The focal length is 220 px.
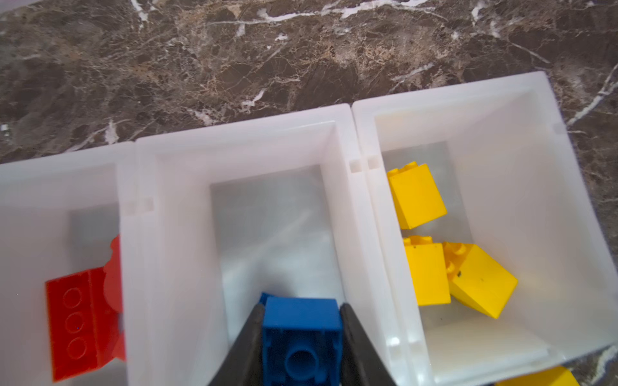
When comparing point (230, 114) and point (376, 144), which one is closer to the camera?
point (376, 144)

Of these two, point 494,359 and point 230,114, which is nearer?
point 494,359

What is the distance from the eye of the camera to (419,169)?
0.539 feet

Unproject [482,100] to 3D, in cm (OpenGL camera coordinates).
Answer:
(10.9, 5.2, -13.1)

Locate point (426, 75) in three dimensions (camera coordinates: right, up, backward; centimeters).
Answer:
(12.5, 10.9, -21.6)

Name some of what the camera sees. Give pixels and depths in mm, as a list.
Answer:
- red oblong lego (71, 320): 154 mm

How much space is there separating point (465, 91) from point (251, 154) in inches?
5.22

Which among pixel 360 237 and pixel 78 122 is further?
pixel 78 122

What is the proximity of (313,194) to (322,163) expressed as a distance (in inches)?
1.05

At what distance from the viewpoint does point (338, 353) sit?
0.078 metres

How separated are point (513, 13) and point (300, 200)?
0.293 m

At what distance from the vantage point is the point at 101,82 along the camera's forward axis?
20.8 centimetres

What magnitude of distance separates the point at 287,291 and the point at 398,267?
10.1 cm

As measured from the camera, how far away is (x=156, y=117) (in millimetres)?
203

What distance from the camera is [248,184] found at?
192 mm

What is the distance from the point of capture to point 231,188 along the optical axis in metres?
0.191

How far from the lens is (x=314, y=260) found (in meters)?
0.184

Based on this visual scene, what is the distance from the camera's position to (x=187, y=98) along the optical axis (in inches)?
8.15
